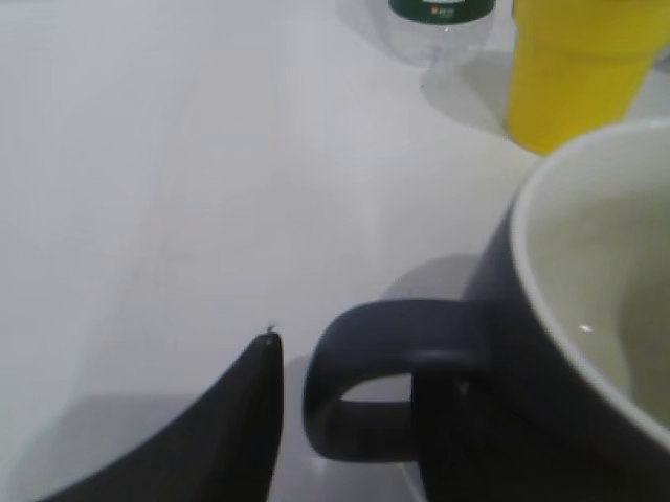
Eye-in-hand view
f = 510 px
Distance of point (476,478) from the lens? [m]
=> 0.072 m
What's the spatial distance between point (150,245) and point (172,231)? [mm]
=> 10 mm
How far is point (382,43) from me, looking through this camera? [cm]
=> 30.3 cm
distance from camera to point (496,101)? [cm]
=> 25.8 cm
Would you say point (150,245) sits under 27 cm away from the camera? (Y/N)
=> Y
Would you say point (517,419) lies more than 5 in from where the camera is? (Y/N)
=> N
